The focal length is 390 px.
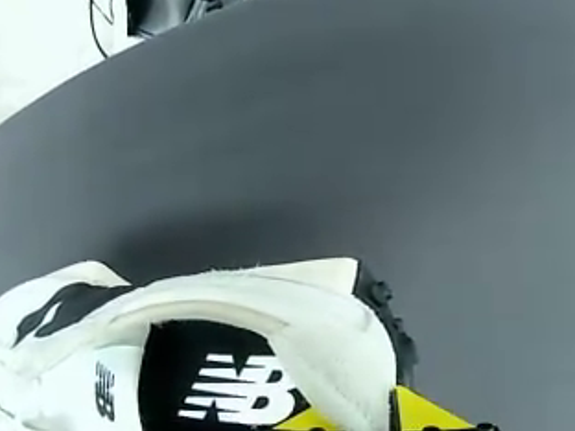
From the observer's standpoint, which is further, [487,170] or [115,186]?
[115,186]

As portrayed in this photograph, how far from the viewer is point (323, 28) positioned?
1.165 ft

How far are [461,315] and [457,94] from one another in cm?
21.0

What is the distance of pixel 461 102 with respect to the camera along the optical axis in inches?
12.84

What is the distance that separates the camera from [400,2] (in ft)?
1.111

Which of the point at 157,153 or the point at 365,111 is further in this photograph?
the point at 157,153

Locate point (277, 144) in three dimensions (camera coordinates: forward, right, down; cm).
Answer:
(36.3, -1.1, -6.6)

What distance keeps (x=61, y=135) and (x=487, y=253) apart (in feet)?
1.646

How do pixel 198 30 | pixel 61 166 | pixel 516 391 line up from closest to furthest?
pixel 516 391 → pixel 198 30 → pixel 61 166

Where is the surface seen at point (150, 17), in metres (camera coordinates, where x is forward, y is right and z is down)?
(0.871, -0.378, -0.503)

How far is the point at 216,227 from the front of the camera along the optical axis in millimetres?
376

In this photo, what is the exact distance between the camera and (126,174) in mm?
401

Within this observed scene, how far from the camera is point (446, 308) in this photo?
329mm

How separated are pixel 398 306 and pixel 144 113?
330 millimetres

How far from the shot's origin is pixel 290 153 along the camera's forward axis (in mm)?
361

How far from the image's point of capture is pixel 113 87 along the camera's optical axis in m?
0.408

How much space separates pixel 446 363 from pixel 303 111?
277mm

